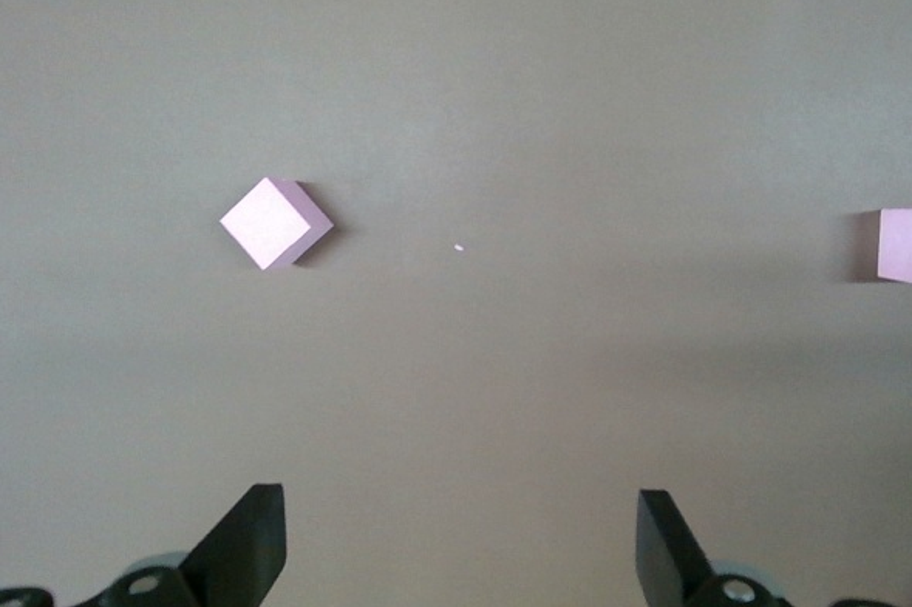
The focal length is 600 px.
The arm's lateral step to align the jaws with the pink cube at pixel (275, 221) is 8 inches left.
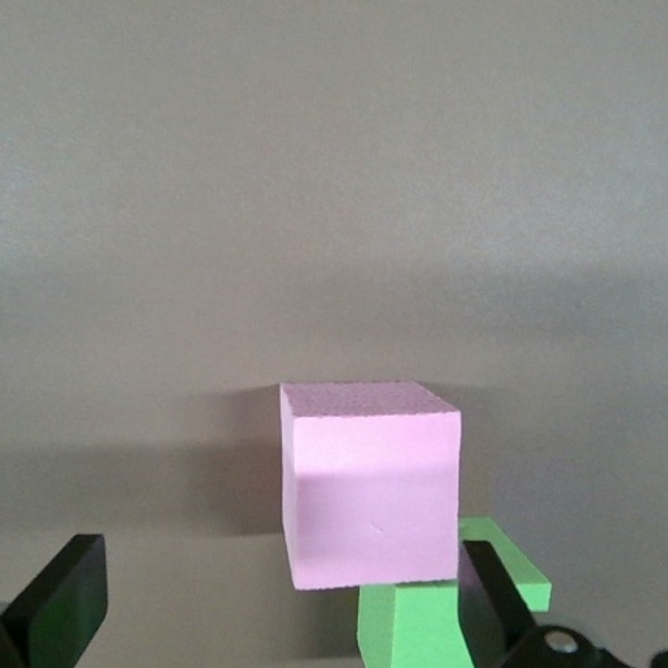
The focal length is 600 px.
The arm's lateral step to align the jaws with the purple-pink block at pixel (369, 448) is 1 inch right.
